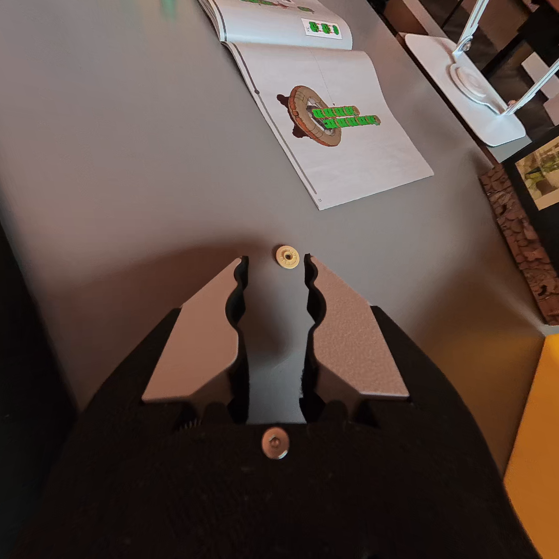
The depth of the surface at <534, 23> is 990 mm.
The vector from the surface at <363, 10> to the surface at <534, 23> has a length of 1326 mm.
The estimated depth of the surface at <176, 196> from the camera is 158 mm.
In camera coordinates, the surface at <383, 150> has a depth of 254 mm.
Relative to the camera, the surface at <363, 10> is deeper than the surface at <508, 504> by 311 mm.
The surface at <183, 131> appears at a camera distance of 177 mm.
The surface at <542, 201> and the surface at <508, 504> are 329 mm apart.
The scene depth at the surface at <542, 201> is 244 mm.
